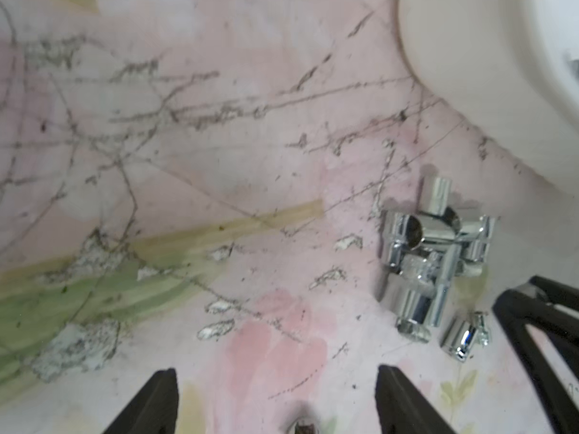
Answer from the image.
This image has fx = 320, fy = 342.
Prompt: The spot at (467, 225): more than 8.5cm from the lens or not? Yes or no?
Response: yes

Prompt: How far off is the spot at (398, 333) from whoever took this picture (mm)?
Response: I'd say 183mm.

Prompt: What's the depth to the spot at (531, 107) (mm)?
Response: Close to 132mm.

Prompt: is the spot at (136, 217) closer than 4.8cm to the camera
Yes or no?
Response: no

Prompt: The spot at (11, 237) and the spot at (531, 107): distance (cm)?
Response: roughly 19.2cm

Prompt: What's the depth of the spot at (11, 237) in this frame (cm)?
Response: 9.5cm from the camera.

